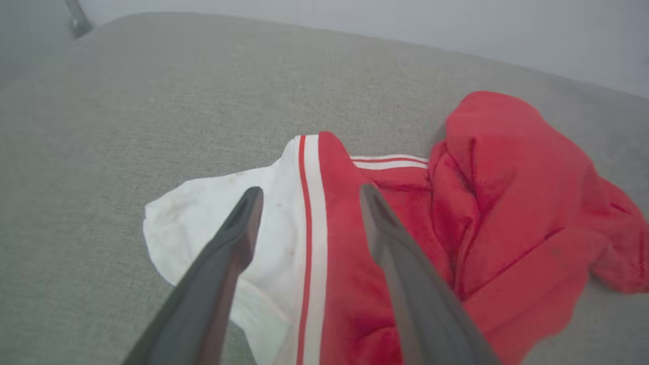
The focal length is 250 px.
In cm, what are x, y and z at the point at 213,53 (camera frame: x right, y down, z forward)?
(-13.4, -14.9, 30.0)

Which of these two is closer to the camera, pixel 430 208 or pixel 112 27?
pixel 430 208

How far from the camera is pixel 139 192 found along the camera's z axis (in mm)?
179

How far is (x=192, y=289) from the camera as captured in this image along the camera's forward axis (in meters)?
0.06

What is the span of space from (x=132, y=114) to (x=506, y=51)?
737 millimetres

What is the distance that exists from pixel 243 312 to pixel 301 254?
0.05 meters

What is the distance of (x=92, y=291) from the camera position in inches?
5.60

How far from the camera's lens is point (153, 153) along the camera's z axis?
0.20 meters

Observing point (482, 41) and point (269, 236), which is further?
point (482, 41)

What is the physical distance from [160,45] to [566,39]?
31.63 inches

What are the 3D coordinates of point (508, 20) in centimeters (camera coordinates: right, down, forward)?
(40.3, -33.5, 51.3)

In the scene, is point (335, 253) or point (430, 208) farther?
point (430, 208)

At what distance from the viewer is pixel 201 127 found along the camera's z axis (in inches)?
8.68

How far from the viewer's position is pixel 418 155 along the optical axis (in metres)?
0.23

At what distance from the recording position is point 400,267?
0.07m

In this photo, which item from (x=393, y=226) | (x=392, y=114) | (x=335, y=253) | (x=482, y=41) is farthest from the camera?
(x=482, y=41)

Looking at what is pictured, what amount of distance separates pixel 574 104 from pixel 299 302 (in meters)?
0.45

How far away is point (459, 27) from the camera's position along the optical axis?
0.54 m

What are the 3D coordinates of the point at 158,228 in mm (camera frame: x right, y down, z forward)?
(-111, 37, 165)

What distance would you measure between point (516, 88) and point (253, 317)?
0.41 m

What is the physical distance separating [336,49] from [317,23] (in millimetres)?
285

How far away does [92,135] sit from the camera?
0.21m

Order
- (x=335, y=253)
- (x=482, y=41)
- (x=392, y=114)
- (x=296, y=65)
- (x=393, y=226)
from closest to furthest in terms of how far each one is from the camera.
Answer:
1. (x=393, y=226)
2. (x=335, y=253)
3. (x=392, y=114)
4. (x=296, y=65)
5. (x=482, y=41)
